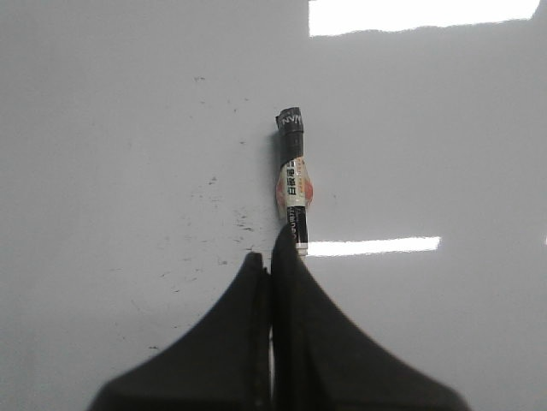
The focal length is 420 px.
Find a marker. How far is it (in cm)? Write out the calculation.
Pixel: (293, 190)
Endpoints: (278, 181), (309, 181)
Span in the image = 309 - 278 = 31 px
Actual span ≈ 2.5 cm
Distance from the camera = focal length * actual span / span in the image = 420 * 2.5 / 31 = 33.9 cm
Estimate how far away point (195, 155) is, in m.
0.351
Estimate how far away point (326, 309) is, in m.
0.088
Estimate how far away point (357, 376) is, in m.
0.063
